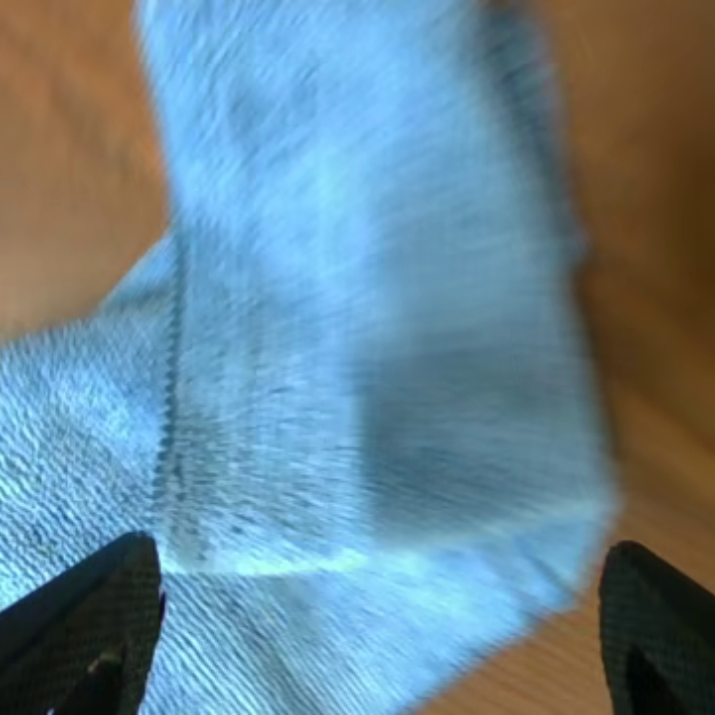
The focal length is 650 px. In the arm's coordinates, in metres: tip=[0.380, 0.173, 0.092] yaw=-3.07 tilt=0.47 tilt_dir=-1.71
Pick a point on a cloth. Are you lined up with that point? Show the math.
Cloth: at (310, 408)
Spot straight below the gripper: (343, 482)
Offset right in the picture: about -0.010 m
Offset up in the picture: about 0.022 m
Picture right, in the arm's axes = (cos(yaw), sin(yaw)) = (cos(-3.07), sin(-3.07)) = (-0.997, -0.072)
Picture up, in the arm's axes = (-sin(yaw), cos(yaw)) = (0.072, -0.997)
Move = offset right * picture right + offset up * picture up = -0.010 * (-0.997, -0.072) + 0.022 * (0.072, -0.997) = (0.012, -0.021) m
New position = tip + move = (0.380, 0.173) + (0.012, -0.021) = (0.392, 0.152) m
Length of the move = sqrt(0.012^2 + (-0.021)^2) = 0.024 m
Lined up (within 0.02 m)? 0.024 >= 0.02, so no
